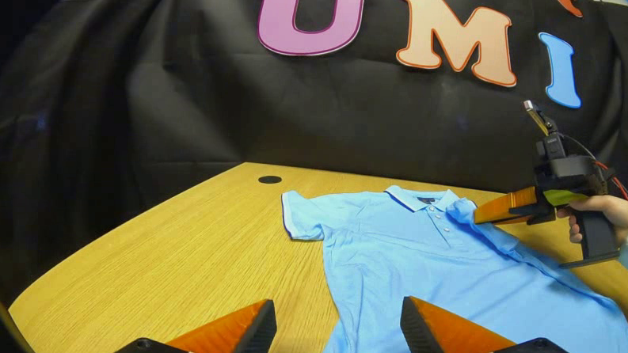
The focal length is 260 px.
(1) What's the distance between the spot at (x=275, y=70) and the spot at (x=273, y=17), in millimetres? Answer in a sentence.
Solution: Between the spot at (x=275, y=70) and the spot at (x=273, y=17), the distance is 179 millimeters.
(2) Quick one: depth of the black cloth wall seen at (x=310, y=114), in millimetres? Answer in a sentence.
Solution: The range from the camera to the black cloth wall seen at (x=310, y=114) is 613 millimeters.
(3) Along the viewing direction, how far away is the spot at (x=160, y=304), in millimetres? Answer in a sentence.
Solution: From the lens, the spot at (x=160, y=304) is about 182 millimeters away.
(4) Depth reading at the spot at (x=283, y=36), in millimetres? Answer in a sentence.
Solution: From the look of it, the spot at (x=283, y=36) is 551 millimeters from the camera.
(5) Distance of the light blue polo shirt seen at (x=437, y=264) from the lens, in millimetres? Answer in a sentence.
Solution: The light blue polo shirt seen at (x=437, y=264) lies at roughly 263 millimeters from the camera.
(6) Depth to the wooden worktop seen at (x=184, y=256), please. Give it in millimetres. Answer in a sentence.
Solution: The depth of the wooden worktop seen at (x=184, y=256) is 266 millimeters.
